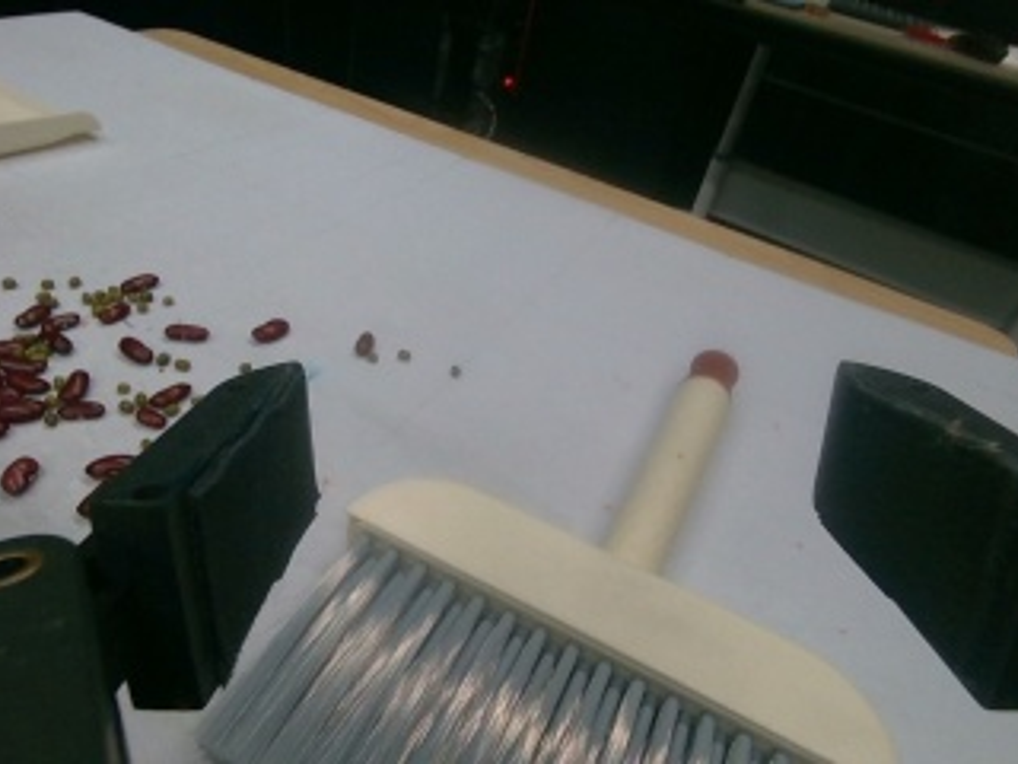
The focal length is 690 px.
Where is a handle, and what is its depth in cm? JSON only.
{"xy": [653, 510], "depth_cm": 24.9}
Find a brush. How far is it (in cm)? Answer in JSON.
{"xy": [485, 644], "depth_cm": 18.9}
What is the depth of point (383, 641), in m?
0.189
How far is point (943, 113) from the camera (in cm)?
139.5
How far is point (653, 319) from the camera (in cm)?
37.2
